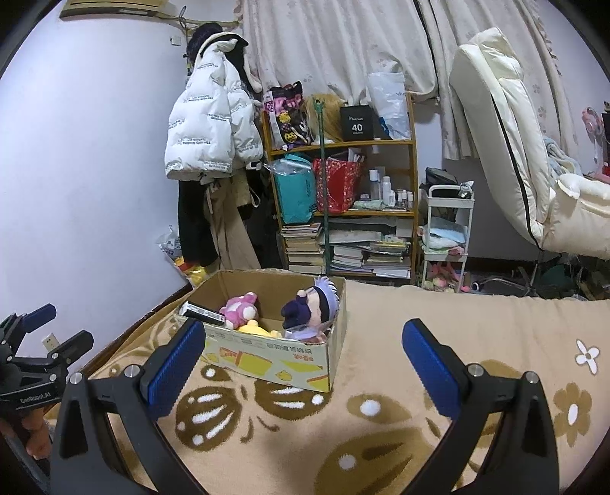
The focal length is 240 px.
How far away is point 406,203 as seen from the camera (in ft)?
3.380

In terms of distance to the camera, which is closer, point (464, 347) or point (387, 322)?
point (464, 347)

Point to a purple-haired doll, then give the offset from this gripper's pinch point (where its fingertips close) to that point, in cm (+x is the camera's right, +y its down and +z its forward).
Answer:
(315,305), offset (1.5, 3.8, 20.3)

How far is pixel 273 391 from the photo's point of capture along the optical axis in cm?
30.8

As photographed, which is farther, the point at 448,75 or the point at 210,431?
the point at 448,75

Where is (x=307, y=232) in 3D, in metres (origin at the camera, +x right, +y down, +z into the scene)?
(0.019, -0.102, 1.170)

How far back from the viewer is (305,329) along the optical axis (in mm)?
296

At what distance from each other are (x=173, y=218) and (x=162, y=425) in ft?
4.027

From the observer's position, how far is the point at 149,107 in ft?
3.123

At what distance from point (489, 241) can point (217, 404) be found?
151.7cm

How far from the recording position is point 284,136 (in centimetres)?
101.8

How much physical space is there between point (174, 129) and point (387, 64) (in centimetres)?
100.6

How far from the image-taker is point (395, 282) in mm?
1158

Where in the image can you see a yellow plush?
(259, 329)

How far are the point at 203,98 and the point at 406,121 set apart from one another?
2.848 feet

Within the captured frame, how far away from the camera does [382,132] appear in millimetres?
933

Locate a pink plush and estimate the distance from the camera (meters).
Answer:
(240,310), 0.354 meters

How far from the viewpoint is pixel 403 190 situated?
3.470 feet

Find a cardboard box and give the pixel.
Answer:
(275, 356)

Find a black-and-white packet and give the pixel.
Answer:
(202,314)

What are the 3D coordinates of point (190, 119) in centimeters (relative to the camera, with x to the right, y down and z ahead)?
(-45.5, -53.6, 75.3)

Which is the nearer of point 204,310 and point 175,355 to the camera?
point 175,355
